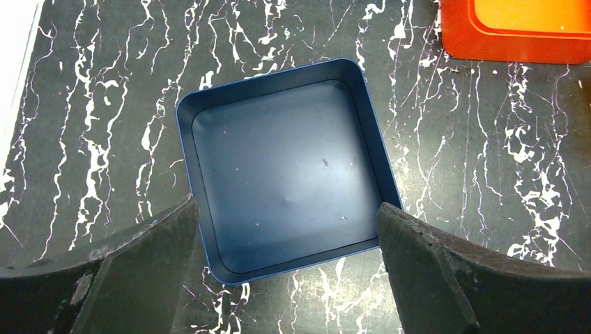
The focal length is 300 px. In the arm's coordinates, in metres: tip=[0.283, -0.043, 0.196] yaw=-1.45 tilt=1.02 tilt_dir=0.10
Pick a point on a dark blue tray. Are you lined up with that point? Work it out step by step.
Dark blue tray: pixel (292, 182)
Where the gripper would land if lowered vertically: (281, 209)
Error right in the picture: about 0.012 m
Error up in the picture: about 0.029 m
Picture right, in the arm's axes = (cos(yaw), sin(yaw)) = (cos(-1.45), sin(-1.45)) = (0.121, -0.993)
Picture up, in the arm's axes = (-sin(yaw), cos(yaw)) = (0.993, 0.121)
Move = error right * picture right + error up * picture up = 0.012 * (0.121, -0.993) + 0.029 * (0.993, 0.121) = (0.030, -0.008) m
Target = tip + move = (0.283, -0.043) + (0.030, -0.008) = (0.313, -0.051) m
Length of the move = sqrt(0.030^2 + (-0.008)^2) = 0.031 m
Lined up (within 0.02 m)? 0.031 >= 0.02, so no
